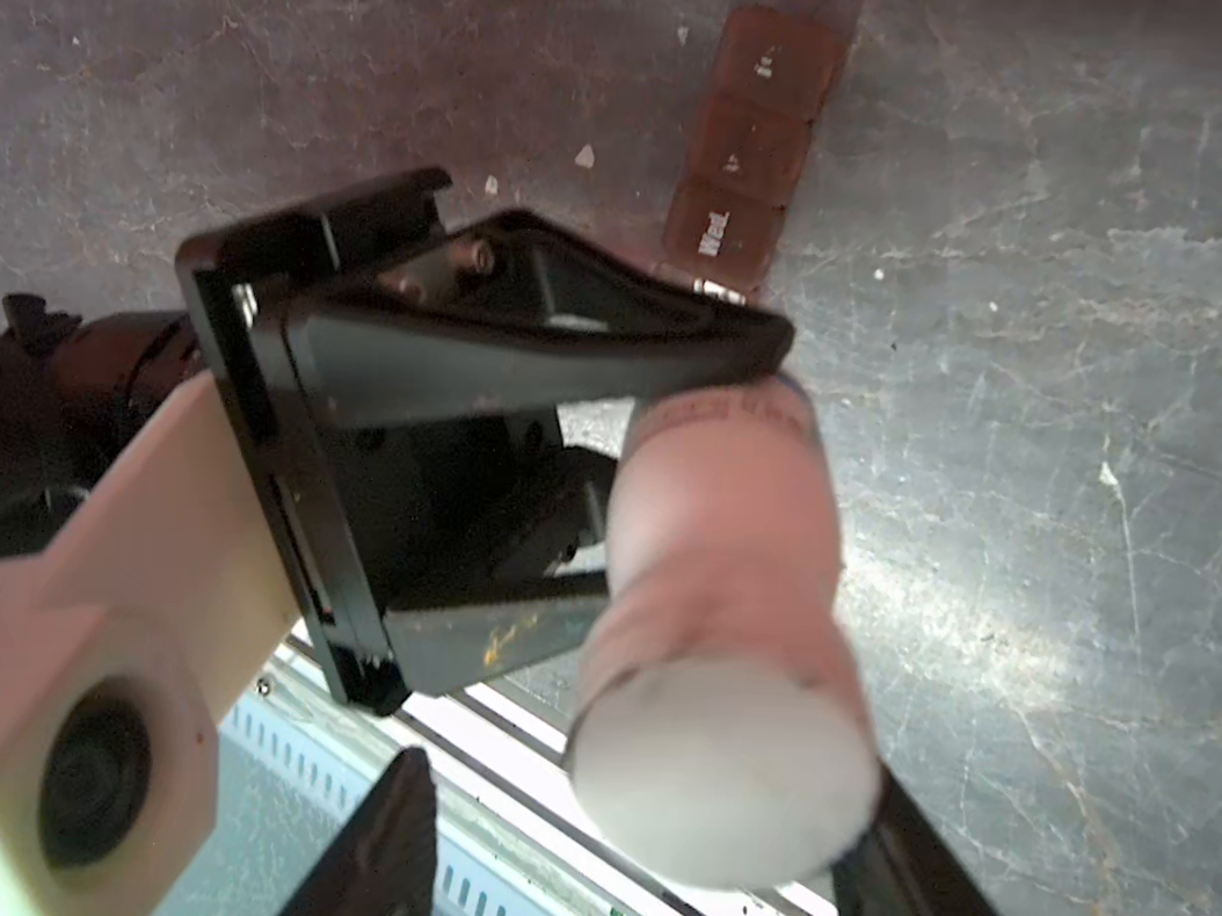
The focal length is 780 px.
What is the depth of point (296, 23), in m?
0.39
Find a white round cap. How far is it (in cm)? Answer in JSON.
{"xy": [721, 762], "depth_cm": 7.6}
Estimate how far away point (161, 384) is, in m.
0.19
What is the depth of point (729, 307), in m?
0.14
